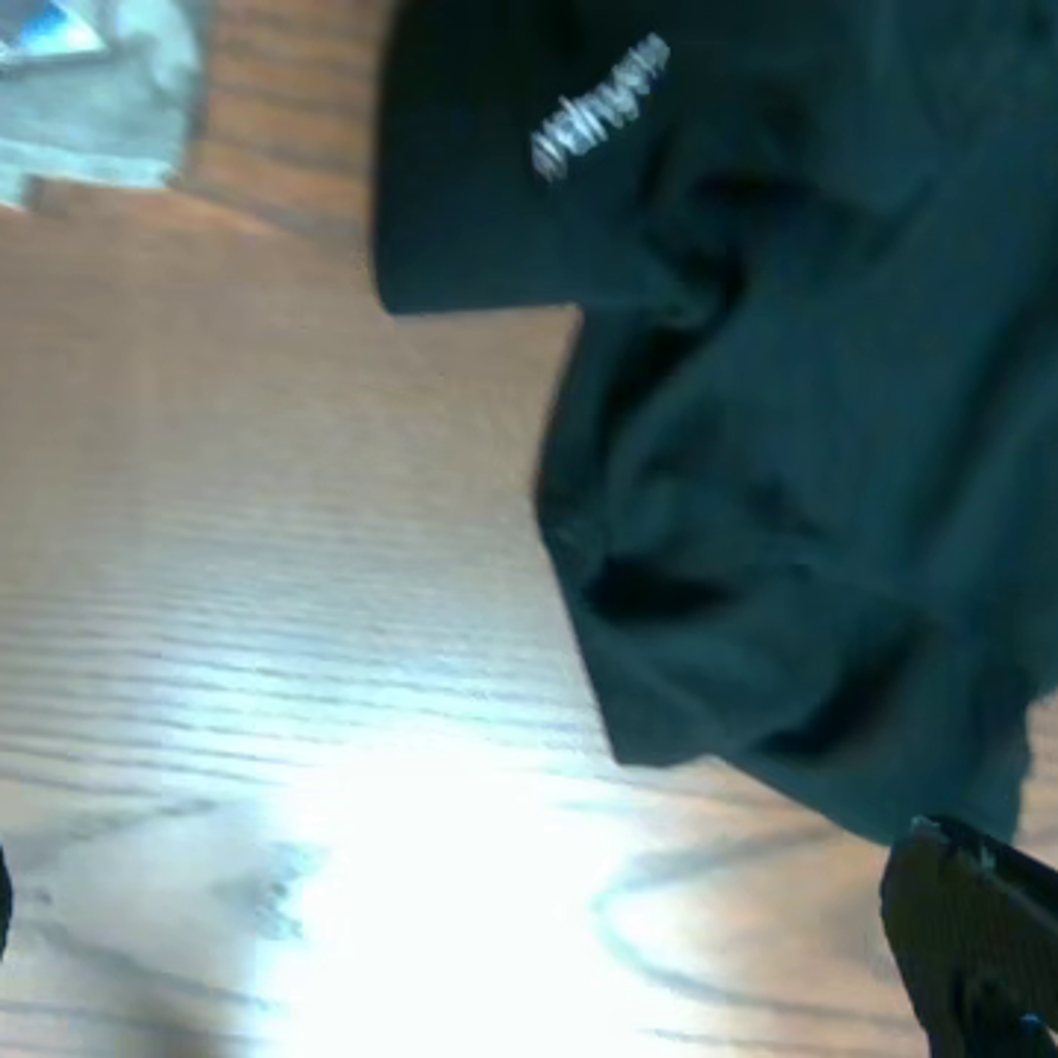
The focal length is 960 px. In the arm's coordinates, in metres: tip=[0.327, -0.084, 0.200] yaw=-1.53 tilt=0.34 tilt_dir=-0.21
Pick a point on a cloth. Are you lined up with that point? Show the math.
Cloth: at (956, 239)
Spot straight below the gripper: (387, 552)
Error right in the picture ≈ 0.177 m
Error up in the picture ≈ 0.101 m
Picture right, in the arm's axes = (cos(yaw), sin(yaw)) = (cos(-1.53), sin(-1.53)) = (0.041, -0.999)
Picture up, in the arm's axes = (-sin(yaw), cos(yaw)) = (0.999, 0.041)
Move = error right · picture right + error up · picture up = 0.177 · (0.041, -0.999) + 0.101 · (0.999, 0.041) = (0.108, -0.173) m
Target = tip + move = (0.327, -0.084) + (0.108, -0.173) = (0.435, -0.257) m
Distance to move = √(0.108² + (-0.173)²) = 0.204 m
Lined up (within 0.02 m)? 0.204 ≥ 0.02, so no
